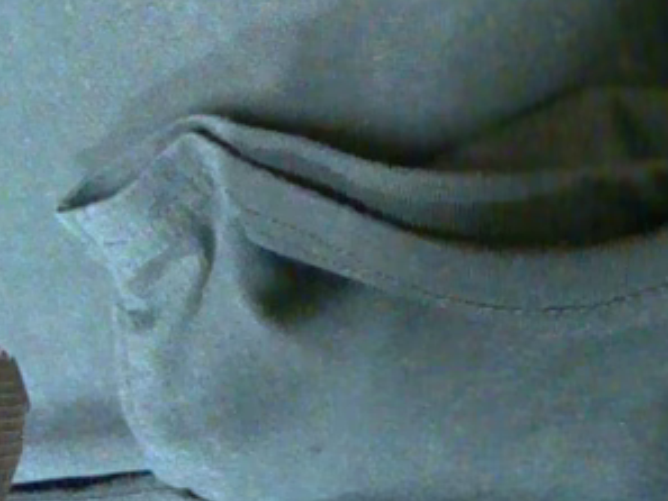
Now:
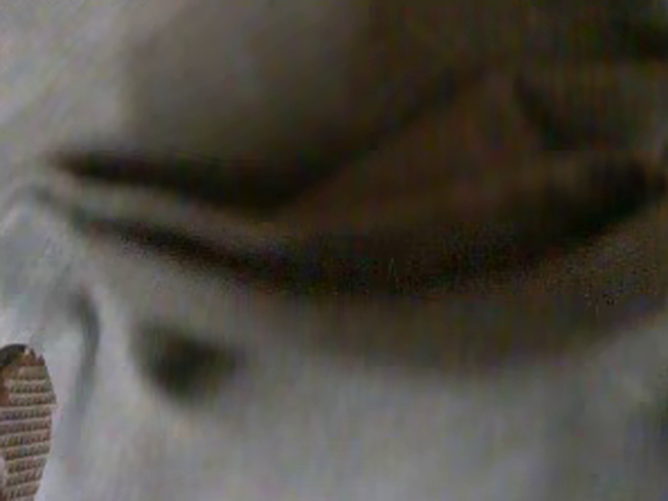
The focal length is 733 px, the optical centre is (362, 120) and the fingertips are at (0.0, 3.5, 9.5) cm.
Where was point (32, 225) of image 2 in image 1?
[191, 155]
